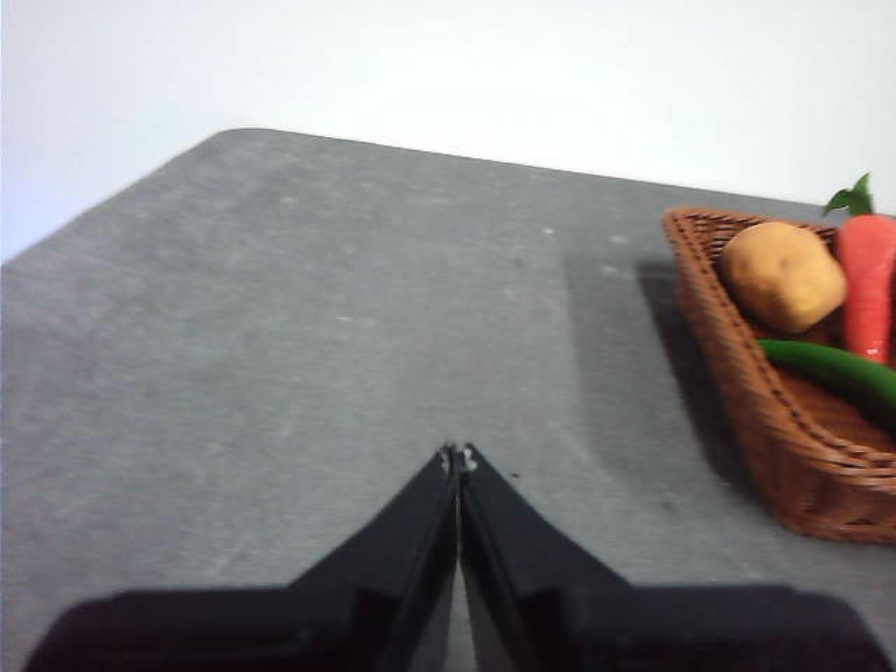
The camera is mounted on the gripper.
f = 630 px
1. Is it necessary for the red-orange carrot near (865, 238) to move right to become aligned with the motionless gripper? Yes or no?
No
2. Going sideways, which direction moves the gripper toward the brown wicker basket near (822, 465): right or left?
Right
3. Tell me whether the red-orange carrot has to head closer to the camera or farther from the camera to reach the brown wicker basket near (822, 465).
Closer
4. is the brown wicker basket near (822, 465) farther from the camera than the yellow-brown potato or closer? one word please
Closer
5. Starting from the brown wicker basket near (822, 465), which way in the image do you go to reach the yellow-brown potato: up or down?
Up
